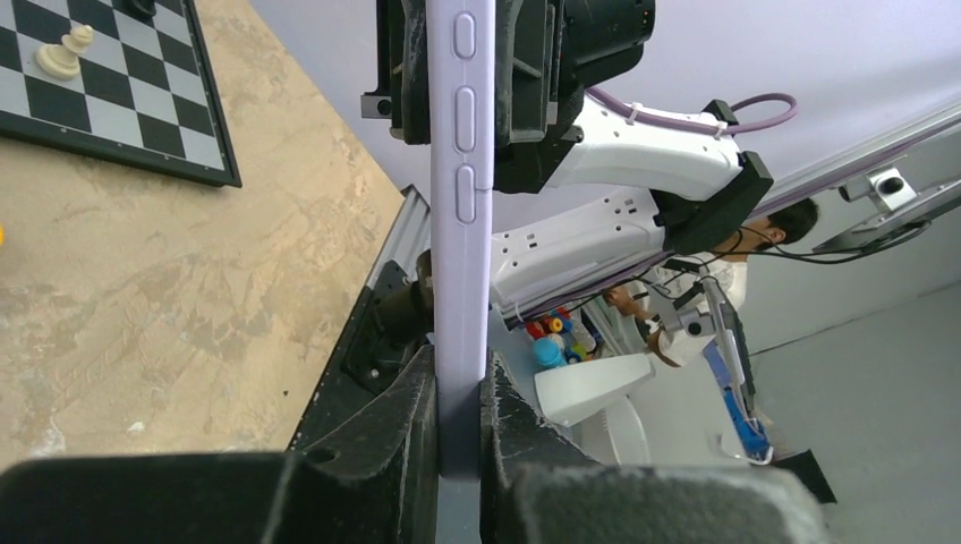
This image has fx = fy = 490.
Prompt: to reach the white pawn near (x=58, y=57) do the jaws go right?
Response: No

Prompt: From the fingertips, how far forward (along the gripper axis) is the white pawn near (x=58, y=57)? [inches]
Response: ~10.5 in

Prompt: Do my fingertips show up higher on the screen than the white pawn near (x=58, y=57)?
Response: No

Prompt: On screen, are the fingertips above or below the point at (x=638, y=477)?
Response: Above

